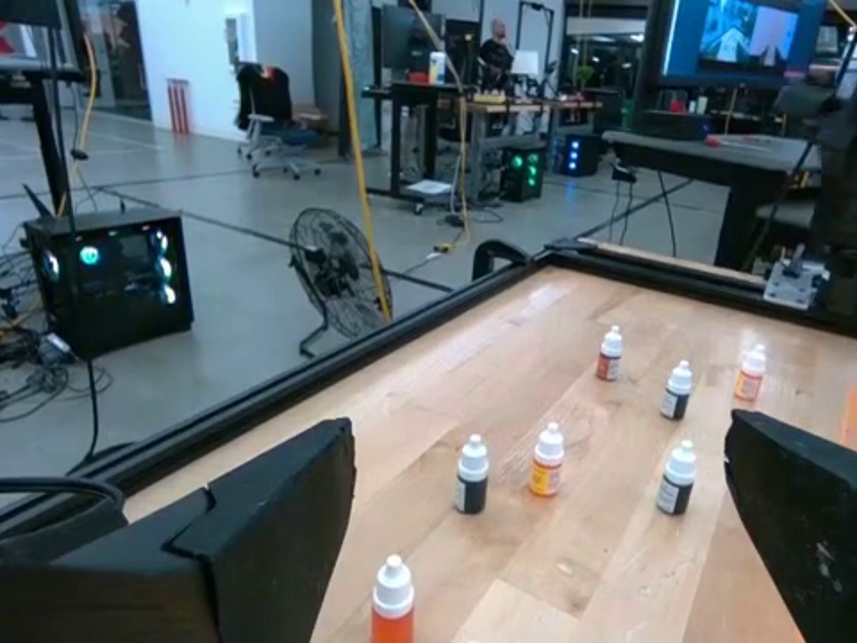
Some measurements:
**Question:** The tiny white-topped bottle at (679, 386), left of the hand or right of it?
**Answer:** Right

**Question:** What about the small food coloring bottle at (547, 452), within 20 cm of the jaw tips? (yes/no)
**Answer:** No

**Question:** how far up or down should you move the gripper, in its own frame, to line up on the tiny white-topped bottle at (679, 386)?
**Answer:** Down by 0.15 m

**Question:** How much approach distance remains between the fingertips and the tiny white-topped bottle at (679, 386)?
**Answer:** 0.32 m

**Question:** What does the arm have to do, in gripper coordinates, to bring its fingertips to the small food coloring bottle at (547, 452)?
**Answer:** Right by 0.03 m, down by 0.14 m, forward by 0.22 m

